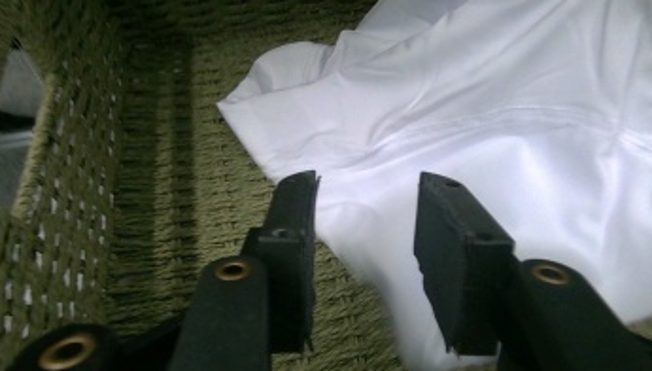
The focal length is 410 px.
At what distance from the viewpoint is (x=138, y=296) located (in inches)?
8.21

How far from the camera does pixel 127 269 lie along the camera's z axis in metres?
0.214

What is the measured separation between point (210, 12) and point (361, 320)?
0.218 m

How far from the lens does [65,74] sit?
0.657 ft

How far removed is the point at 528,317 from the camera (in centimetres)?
6.1

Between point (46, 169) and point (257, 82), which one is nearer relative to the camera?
point (46, 169)

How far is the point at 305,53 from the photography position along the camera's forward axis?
26.7cm

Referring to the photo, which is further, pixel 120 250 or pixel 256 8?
pixel 256 8

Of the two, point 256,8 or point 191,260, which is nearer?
point 191,260

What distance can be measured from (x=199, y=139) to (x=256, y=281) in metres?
0.202

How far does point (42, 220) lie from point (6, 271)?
0.030m

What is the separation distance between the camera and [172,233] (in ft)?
0.734

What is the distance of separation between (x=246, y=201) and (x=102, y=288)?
0.083 metres

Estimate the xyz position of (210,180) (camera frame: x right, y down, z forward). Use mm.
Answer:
(-67, -3, 239)

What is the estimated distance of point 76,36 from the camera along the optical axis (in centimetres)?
21.5

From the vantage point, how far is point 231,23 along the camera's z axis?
0.936 ft

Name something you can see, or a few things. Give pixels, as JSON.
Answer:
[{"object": "white garment", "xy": [514, 118]}]

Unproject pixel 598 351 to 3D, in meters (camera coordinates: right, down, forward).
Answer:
(0.034, 0.021, 0.051)
